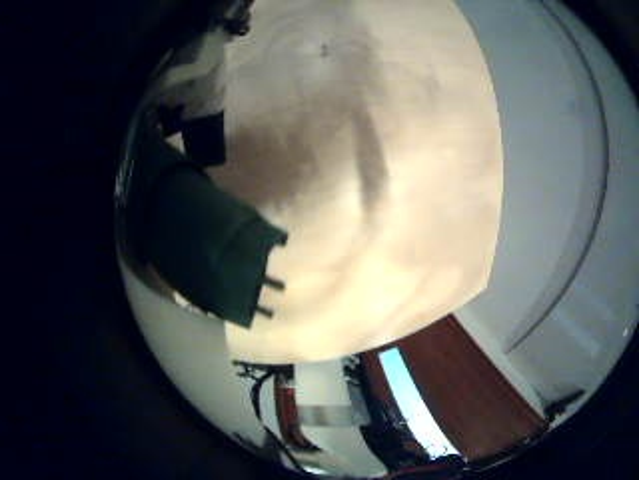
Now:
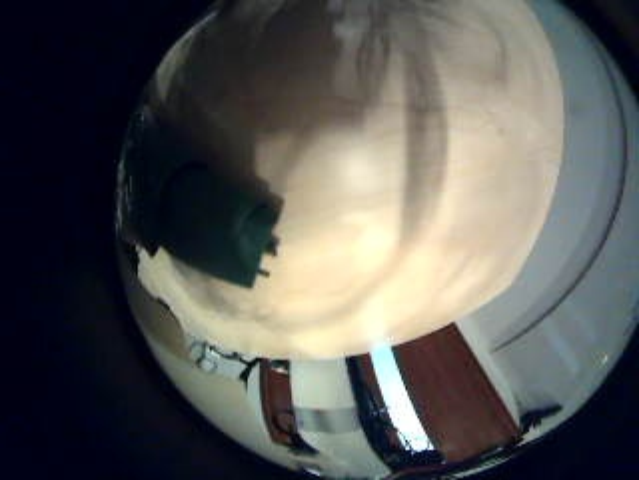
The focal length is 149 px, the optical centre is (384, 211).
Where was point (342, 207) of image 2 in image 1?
[297, 232]
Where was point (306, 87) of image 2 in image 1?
[268, 182]
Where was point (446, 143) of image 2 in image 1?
[344, 190]
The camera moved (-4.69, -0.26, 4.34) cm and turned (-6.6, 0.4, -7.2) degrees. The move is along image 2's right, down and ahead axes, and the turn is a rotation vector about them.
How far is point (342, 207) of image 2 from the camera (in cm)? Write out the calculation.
Match in image 1: (297, 232)
Lens distortion: too large to triangulate
Depth by eye ≈ 5.0 cm
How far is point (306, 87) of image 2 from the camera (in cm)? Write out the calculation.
Match in image 1: (268, 182)
Lens distortion: too large to triangulate
Depth by eye ≈ 2.9 cm
